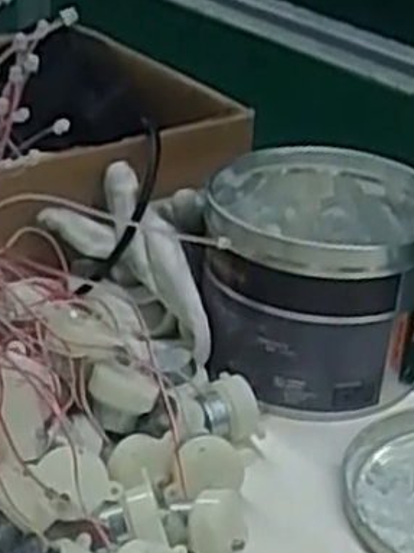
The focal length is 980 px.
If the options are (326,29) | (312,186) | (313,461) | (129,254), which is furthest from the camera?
(326,29)

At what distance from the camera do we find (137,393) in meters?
0.45

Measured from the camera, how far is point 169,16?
1307 millimetres

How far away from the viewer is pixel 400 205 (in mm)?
572

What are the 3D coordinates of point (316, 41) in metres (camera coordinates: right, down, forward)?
(0.130, -0.275, 1.189)

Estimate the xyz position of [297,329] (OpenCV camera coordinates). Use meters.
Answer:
(0.046, 0.027, 0.494)

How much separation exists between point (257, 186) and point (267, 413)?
0.14m

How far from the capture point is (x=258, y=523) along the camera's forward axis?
1.439 feet

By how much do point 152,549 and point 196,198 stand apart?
211mm

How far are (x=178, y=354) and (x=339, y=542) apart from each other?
0.13m

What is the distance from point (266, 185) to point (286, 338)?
0.382 feet

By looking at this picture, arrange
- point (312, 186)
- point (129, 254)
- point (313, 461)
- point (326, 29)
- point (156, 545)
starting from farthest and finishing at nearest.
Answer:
point (326, 29) → point (312, 186) → point (129, 254) → point (313, 461) → point (156, 545)

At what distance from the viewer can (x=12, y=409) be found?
0.41 metres

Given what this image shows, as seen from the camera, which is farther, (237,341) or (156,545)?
(237,341)

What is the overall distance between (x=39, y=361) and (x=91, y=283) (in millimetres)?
92

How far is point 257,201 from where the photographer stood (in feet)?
1.91

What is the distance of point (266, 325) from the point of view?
1.649ft

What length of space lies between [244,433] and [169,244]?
0.352 ft

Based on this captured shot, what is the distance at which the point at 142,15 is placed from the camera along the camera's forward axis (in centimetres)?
132.0

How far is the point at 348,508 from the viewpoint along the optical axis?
1.470 feet

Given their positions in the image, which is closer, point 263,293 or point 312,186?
point 263,293

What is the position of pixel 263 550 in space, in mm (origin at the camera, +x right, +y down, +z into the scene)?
(25, 122, 425)
